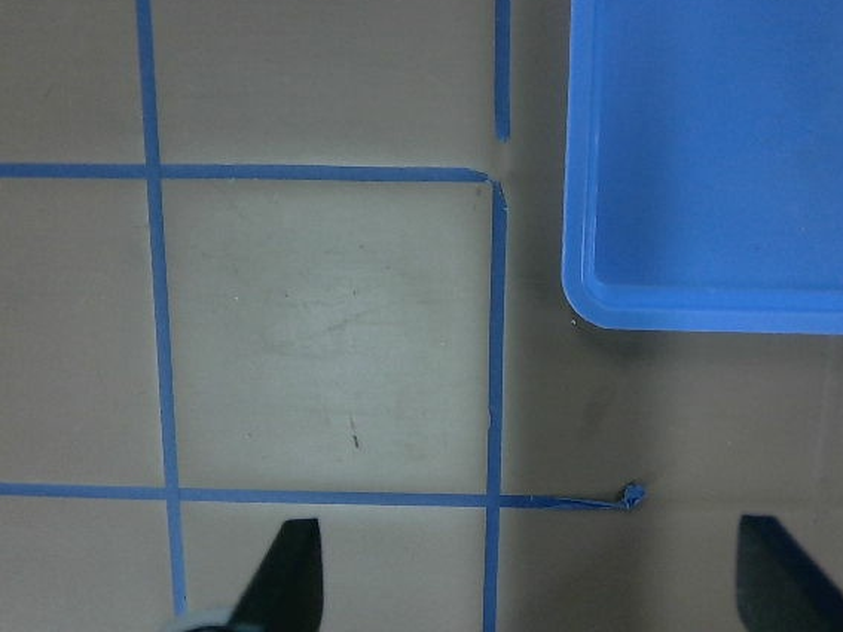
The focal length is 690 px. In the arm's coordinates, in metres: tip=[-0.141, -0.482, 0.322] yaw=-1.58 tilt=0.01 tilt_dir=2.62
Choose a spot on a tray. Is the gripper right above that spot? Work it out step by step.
Tray: pixel (773, 127)
Spot straight below the gripper: (503, 299)
Gap right in the picture ≈ 0.185 m
Gap up in the picture ≈ 0.116 m
Picture right, in the arm's axes = (cos(yaw), sin(yaw)) = (cos(-1.58), sin(-1.58)) = (-0.009, -1.000)
Picture up, in the arm's axes = (-sin(yaw), cos(yaw)) = (1.000, -0.009)
Move = gap right × picture right + gap up × picture up = 0.185 × (-0.009, -1.000) + 0.116 × (1.000, -0.009) = (0.114, -0.186) m
Goal = tip + move = (-0.141, -0.482) + (0.114, -0.186) = (-0.027, -0.668) m
Distance to move = √(0.114² + (-0.186)²) = 0.218 m
Lined up (within 0.02 m)? 0.218 ≥ 0.02, so no
